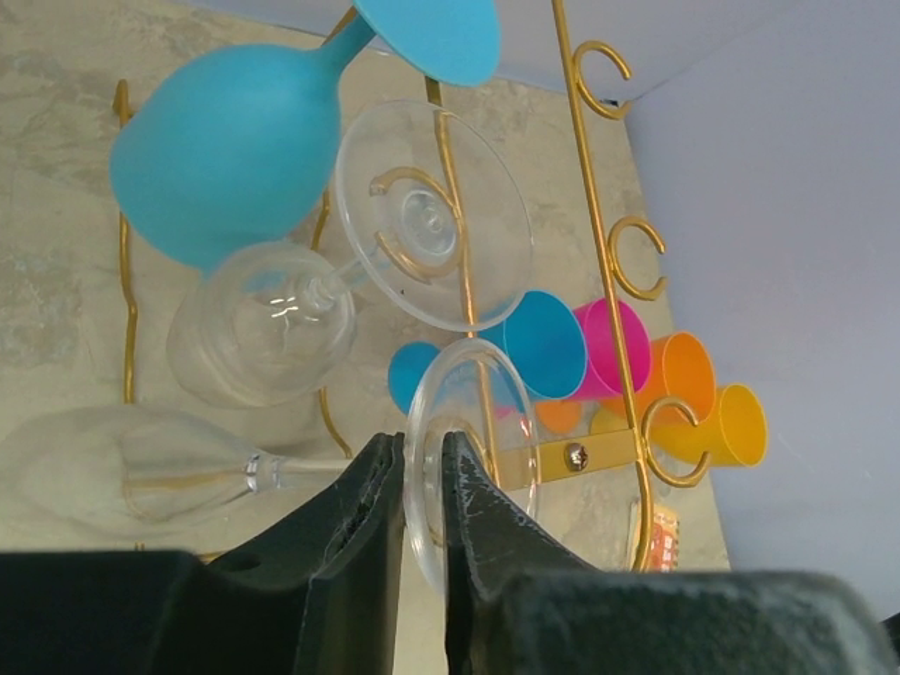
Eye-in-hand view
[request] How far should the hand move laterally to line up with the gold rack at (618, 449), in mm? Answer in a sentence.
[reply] The side offset from the fingertips to the gold rack at (618, 449) works out to 67 millimetres to the right.
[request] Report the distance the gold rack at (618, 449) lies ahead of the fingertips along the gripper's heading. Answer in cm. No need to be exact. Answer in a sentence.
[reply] Counting only the direction the gripper points, the gold rack at (618, 449) is ahead of the jaw tips by 4 centimetres.
